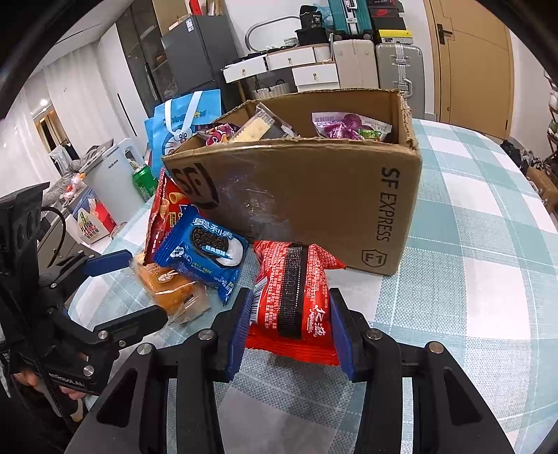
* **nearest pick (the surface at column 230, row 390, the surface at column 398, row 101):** the surface at column 230, row 390
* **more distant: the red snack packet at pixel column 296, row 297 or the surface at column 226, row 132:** the surface at column 226, row 132
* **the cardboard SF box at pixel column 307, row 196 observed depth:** 12.4 centimetres
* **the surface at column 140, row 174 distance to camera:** 46.5 centimetres
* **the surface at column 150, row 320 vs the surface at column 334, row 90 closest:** the surface at column 150, row 320
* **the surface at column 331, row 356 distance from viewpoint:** 10.2 centimetres
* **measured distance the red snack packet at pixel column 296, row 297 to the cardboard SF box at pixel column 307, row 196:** 5.8 centimetres
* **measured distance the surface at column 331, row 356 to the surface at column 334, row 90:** 24.3 centimetres
